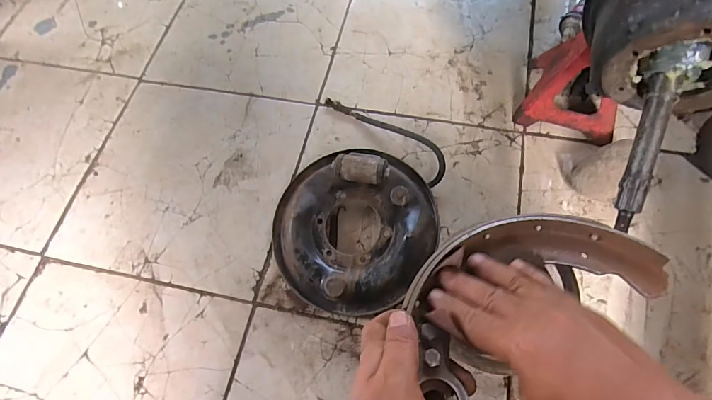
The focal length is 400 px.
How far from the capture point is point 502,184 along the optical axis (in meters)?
0.70

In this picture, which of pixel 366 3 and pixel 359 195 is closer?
pixel 359 195

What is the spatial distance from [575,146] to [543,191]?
11.9 centimetres

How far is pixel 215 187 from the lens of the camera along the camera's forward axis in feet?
2.45

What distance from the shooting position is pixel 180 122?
2.647 feet

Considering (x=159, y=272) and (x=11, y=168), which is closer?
(x=159, y=272)

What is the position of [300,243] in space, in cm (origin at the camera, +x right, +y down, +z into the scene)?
(-9.1, 7.2, 65.3)

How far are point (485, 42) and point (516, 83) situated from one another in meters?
0.12

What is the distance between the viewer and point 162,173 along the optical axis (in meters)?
0.77

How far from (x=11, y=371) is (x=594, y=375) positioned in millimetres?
833

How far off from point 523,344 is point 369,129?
58.0cm

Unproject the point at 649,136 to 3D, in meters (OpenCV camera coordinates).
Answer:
(0.327, -0.071, 0.441)

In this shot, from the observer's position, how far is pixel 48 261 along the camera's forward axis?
0.72 m

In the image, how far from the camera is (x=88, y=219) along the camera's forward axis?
0.73 meters

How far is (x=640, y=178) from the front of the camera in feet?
1.45

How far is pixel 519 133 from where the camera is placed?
0.74 meters

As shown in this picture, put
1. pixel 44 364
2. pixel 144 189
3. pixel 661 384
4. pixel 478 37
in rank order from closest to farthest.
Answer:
pixel 661 384, pixel 44 364, pixel 144 189, pixel 478 37

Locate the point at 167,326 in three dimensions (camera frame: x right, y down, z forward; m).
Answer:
(-0.307, 0.206, 0.652)

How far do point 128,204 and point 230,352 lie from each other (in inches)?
13.64

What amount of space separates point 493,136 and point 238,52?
0.57 metres

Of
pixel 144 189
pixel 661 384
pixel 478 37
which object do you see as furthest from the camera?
pixel 478 37

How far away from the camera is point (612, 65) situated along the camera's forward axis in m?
0.43
